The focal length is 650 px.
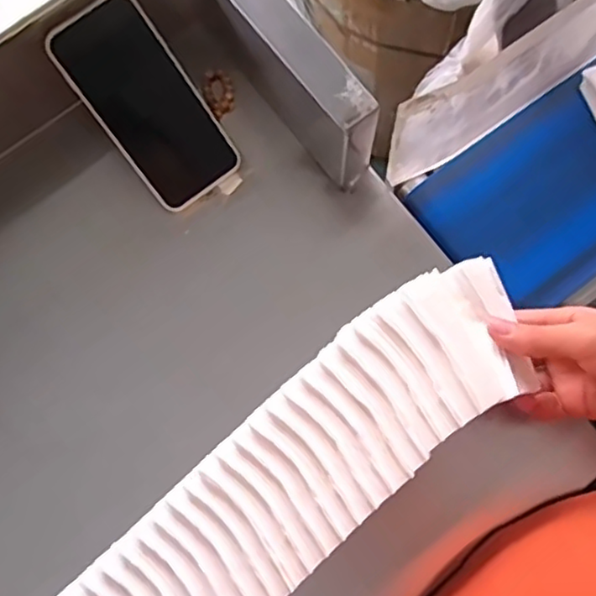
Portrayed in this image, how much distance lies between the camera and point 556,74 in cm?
51.1

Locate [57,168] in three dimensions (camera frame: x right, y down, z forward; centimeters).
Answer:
(-18.9, -10.1, 52.5)

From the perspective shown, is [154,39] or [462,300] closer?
[462,300]

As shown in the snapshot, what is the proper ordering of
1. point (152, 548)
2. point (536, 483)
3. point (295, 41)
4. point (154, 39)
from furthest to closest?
point (536, 483) > point (154, 39) > point (295, 41) > point (152, 548)

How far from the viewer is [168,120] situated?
525 millimetres

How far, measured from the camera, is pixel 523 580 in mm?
361

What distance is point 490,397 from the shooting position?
0.406 meters

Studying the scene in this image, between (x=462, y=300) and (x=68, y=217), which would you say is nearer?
(x=462, y=300)

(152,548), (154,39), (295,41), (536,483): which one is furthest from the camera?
(536,483)

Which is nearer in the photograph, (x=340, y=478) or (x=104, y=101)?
(x=340, y=478)

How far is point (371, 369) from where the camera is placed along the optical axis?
1.355 ft

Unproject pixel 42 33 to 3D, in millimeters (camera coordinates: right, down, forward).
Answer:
(-182, -188, 480)

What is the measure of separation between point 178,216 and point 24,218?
124 mm

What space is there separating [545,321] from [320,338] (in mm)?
182

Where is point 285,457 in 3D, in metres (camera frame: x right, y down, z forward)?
(-0.007, 0.100, 0.401)

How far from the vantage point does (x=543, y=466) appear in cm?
57.8

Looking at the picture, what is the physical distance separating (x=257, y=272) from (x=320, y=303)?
0.058m

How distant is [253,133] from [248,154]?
0.019 m

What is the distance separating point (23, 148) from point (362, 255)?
278 millimetres

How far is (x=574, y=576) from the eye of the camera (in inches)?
12.84

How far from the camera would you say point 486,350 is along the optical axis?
0.417 m

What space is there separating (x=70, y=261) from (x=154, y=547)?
0.264 meters

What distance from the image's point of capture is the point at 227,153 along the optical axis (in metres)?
0.537
